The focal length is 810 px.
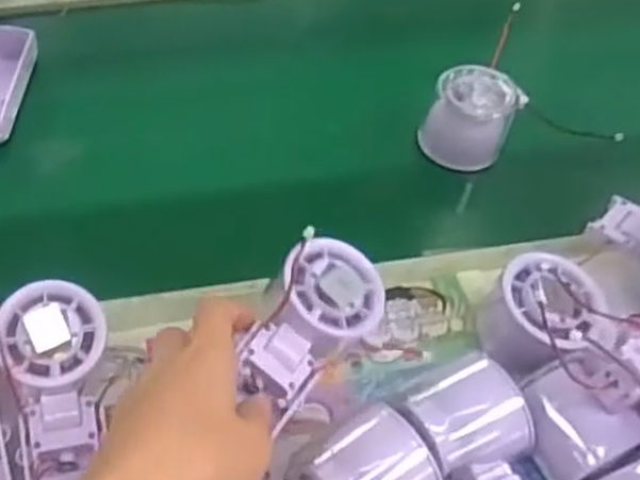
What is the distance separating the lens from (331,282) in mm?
451

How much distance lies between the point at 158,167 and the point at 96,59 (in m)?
0.115

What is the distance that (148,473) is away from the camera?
12.42 inches

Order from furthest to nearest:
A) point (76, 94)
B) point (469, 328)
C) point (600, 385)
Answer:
point (76, 94) → point (469, 328) → point (600, 385)

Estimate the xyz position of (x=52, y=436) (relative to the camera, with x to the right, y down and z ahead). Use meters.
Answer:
(-0.137, 0.102, 0.405)

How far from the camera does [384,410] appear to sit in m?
0.426

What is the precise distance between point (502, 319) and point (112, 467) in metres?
0.257

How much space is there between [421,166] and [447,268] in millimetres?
116

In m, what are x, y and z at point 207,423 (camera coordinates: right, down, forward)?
(-0.048, 0.077, 0.341)

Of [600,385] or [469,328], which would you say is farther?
[469,328]

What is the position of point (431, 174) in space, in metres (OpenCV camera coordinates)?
(0.081, -0.050, 0.632)

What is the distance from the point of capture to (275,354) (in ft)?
1.437

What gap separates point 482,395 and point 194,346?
155 mm

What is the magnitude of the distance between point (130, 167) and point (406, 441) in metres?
0.289

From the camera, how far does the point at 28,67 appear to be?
1.943 feet

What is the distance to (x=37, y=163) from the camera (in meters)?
0.572

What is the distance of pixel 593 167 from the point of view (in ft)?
4.352

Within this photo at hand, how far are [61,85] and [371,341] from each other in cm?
31.0

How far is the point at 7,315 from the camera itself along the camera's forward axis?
40.7 centimetres

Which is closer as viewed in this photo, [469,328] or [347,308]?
[347,308]

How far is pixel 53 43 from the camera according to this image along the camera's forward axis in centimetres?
62.7

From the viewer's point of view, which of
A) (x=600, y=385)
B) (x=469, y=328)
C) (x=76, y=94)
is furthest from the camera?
(x=76, y=94)
